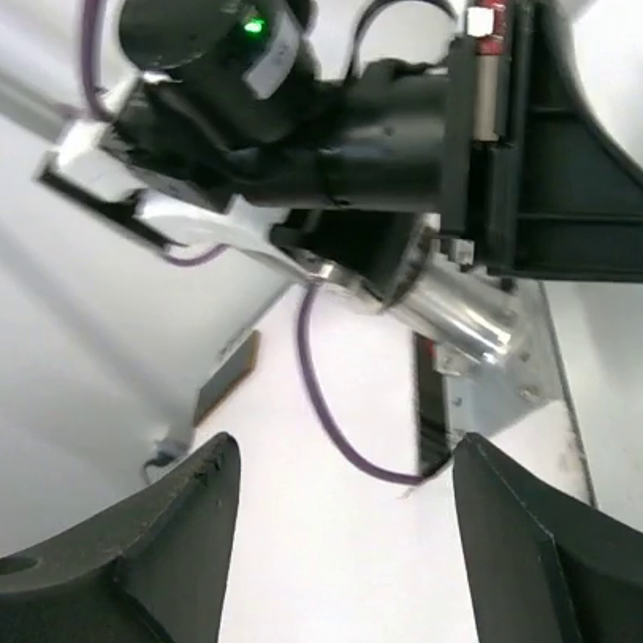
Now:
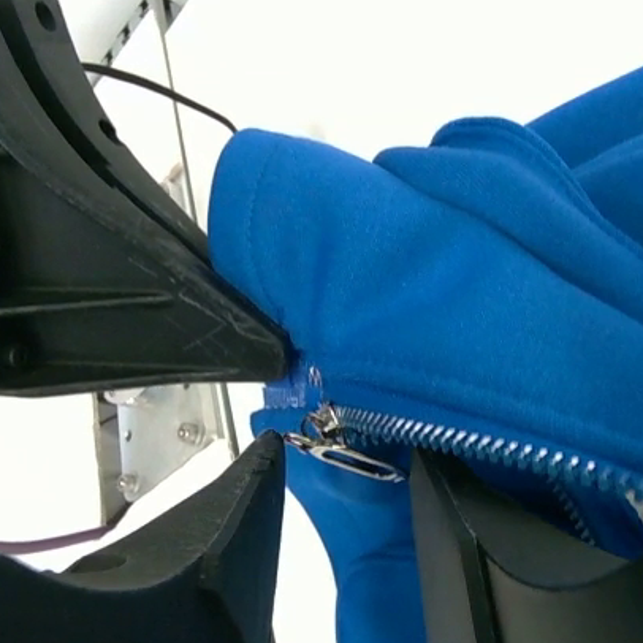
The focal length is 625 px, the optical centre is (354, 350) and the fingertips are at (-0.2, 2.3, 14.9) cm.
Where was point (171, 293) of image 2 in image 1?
out of view
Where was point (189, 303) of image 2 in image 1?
out of view
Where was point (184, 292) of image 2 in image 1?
out of view
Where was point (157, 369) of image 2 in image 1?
[622, 271]
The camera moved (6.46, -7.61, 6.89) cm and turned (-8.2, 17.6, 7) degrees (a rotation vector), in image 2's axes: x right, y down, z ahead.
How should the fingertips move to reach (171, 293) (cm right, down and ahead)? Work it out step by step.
In image 1: out of view, so can't triangulate
Depth: about 15.7 cm
Right of the camera = (x - centre x) * depth / focal length = (171 - 354) * 15.7 / 625 = -4.6 cm
Down from the camera = (y - centre y) * depth / focal length = (293 - 350) * 15.7 / 625 = -1.4 cm
From the fingertips = (right, down, depth) - fingertips = (-4.6, -1.4, 15.7) - (-0.2, 2.3, 14.9) = (-4.4, -3.7, 0.8) cm
Between the fingers? no
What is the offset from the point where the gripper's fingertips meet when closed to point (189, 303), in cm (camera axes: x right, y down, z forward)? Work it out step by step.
In image 1: out of view, so can't triangulate
Depth: about 15.6 cm
Right of the camera = (x - centre x) * depth / focal length = (189 - 354) * 15.6 / 625 = -4.1 cm
Down from the camera = (y - centre y) * depth / focal length = (303 - 350) * 15.6 / 625 = -1.2 cm
From the fingertips = (right, down, depth) - fingertips = (-4.1, -1.2, 15.6) - (-0.2, 2.3, 14.9) = (-3.9, -3.5, 0.7) cm
Between the fingers? no
